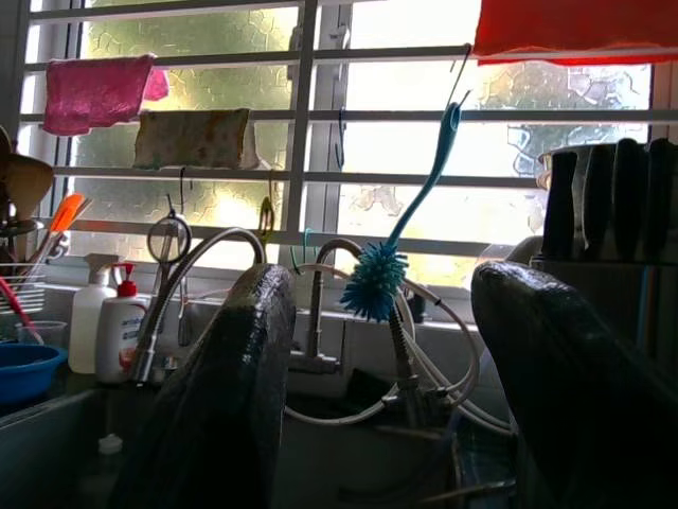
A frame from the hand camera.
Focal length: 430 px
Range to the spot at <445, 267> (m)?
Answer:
0.666 m
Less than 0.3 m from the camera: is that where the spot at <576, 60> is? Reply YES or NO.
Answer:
NO
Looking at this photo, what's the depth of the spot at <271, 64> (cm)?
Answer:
75.4 cm
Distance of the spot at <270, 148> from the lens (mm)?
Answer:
763 mm
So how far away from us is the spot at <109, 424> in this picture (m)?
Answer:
0.646 m
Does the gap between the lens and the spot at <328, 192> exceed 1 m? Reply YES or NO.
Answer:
NO
